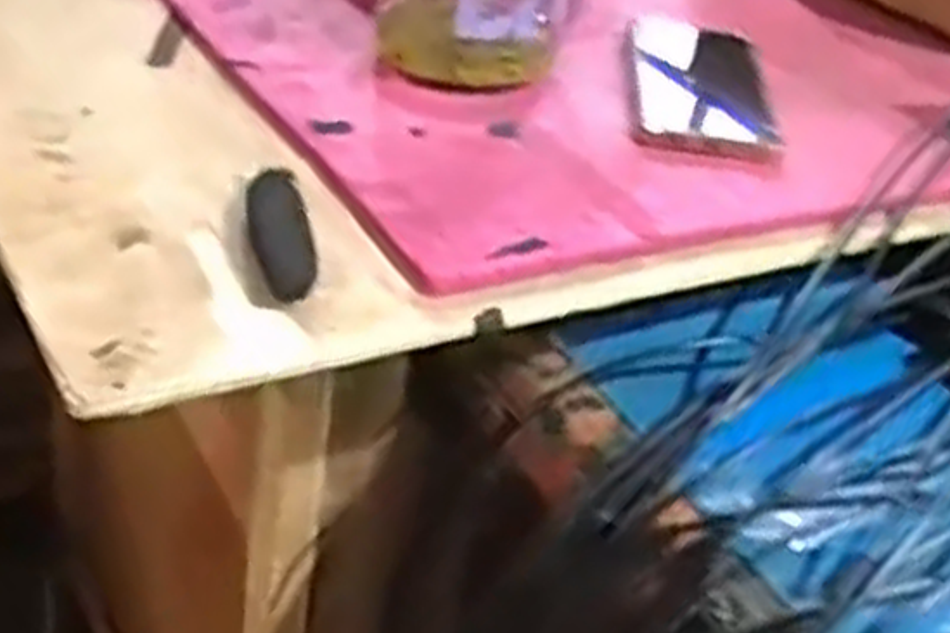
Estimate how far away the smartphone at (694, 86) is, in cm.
75.5
